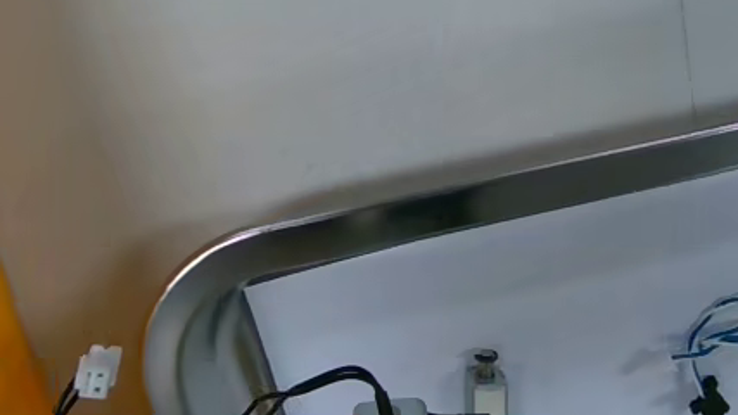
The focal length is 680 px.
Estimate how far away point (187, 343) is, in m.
0.165
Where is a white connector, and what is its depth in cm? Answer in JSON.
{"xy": [99, 369], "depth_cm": 18.9}
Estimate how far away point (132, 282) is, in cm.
19.0
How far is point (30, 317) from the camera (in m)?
0.189
